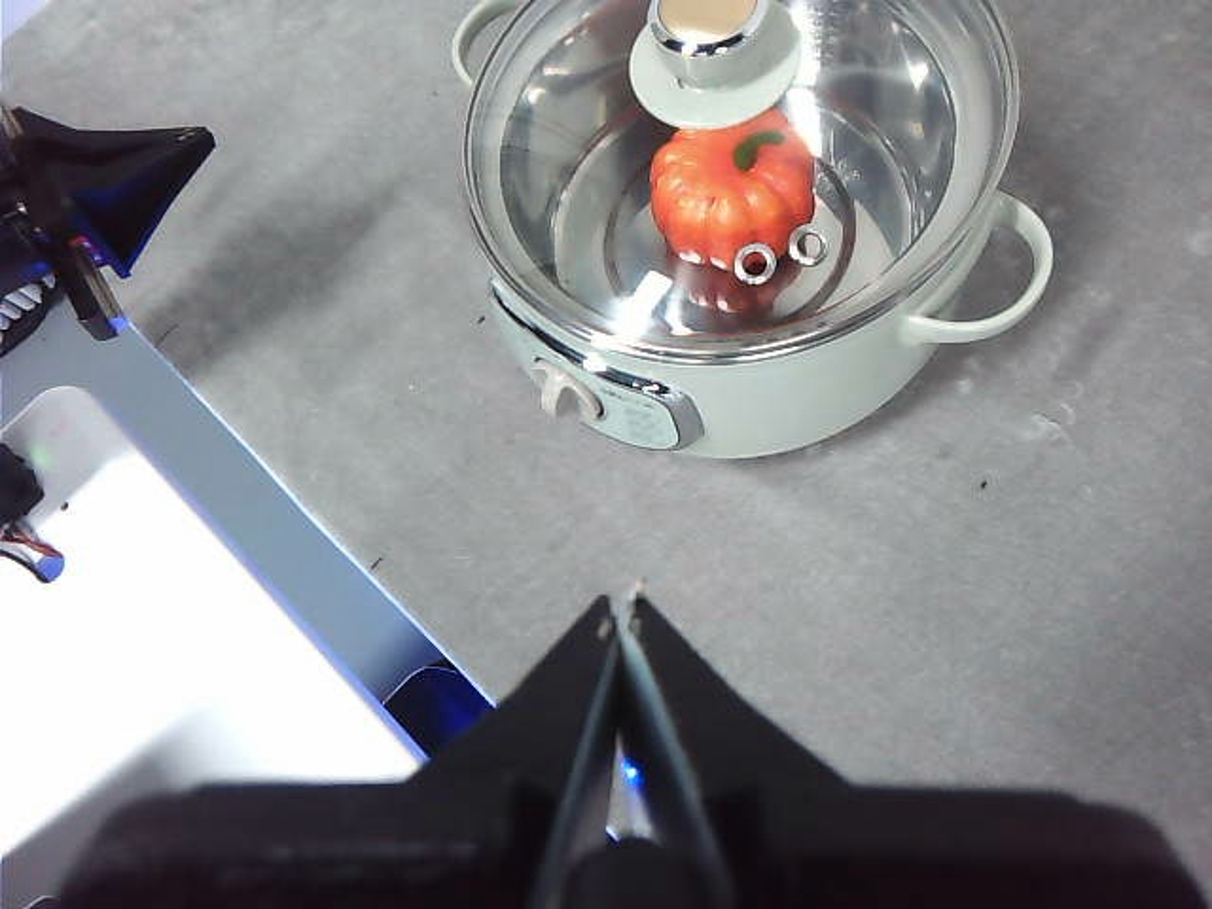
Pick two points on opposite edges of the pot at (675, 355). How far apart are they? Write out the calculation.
Physical size ≈ 24.3 cm
Edge pixels: (476, 229), (1044, 229)
Apparent size = 1044 - 476 = 568 px
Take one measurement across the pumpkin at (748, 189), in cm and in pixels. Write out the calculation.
Physical size ≈ 8.1 cm
Edge pixels: (652, 211), (813, 176)
Apparent size = √((813 - 652)² + (211 - 176)²) = 165 px
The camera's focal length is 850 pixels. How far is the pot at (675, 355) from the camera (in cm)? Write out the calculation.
Depth = focal length × physical size / apparent size = 850 × 24.3 / 568 = 36.4 cm
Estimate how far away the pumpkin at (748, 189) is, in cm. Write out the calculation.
Depth = focal length × physical size / apparent size = 850 × 8.1 / 165 = 41.7 cm
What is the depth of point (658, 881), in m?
0.074
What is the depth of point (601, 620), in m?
0.118
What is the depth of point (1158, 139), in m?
0.489
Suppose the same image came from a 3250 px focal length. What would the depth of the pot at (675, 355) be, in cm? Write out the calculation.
Depth = focal length × physical size / apparent size = 3250 × 24.3 / 568 = 139.0 cm
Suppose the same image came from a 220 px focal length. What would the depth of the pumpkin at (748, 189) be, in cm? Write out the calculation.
Depth = focal length × physical size / apparent size = 220 × 8.1 / 165 = 10.8 cm
